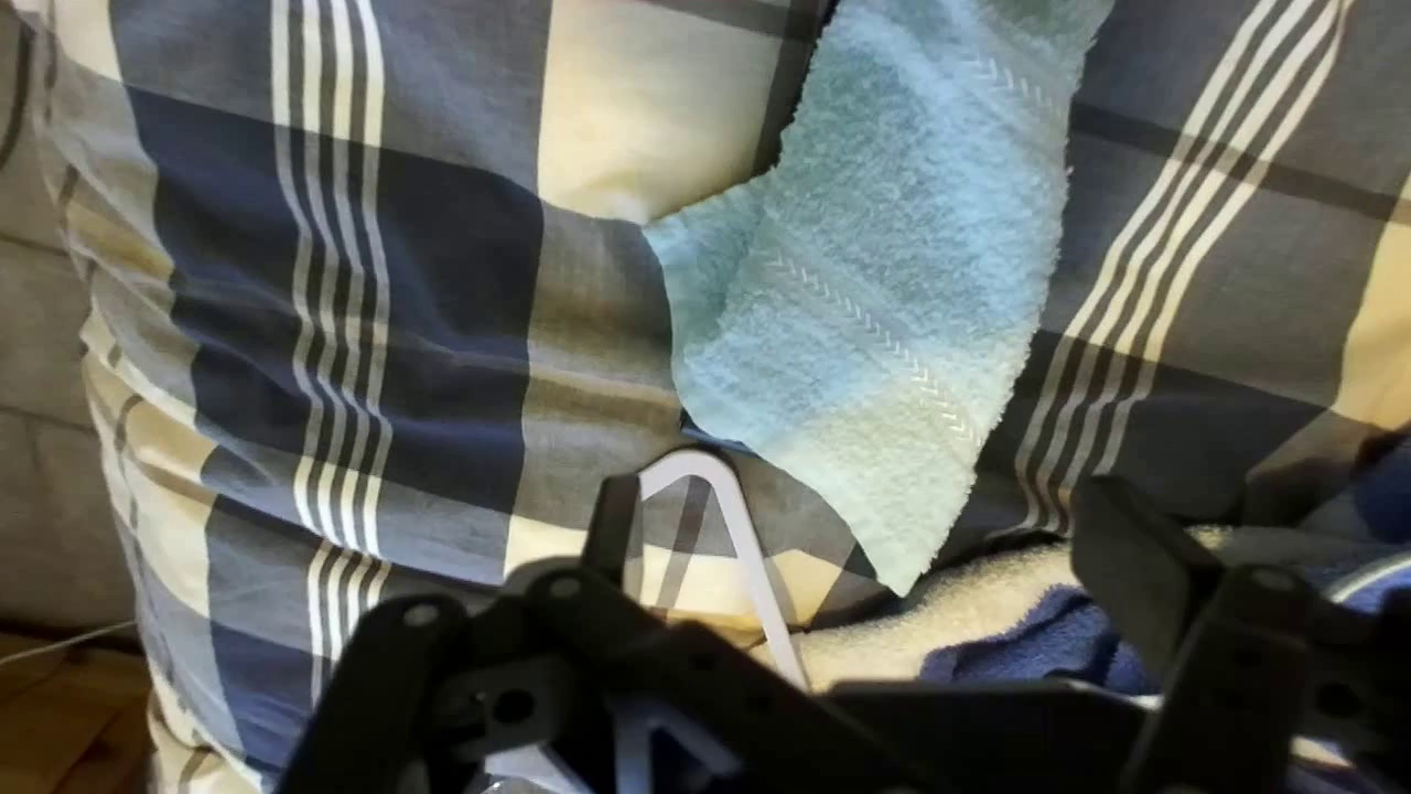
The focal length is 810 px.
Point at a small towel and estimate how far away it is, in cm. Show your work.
Position in the image: (893, 288)
Endpoints: (742, 184), (1042, 313)
Span in pixels = sqrt((1042 - 742)^2 + (313 - 184)^2) = 327 px
True span: about 10.8 cm
Depth = focal length * true span / span in pixels = 810 * 10.8 / 327 = 26.8 cm
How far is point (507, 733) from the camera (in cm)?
11.4
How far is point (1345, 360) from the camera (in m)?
0.303
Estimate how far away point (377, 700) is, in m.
0.091
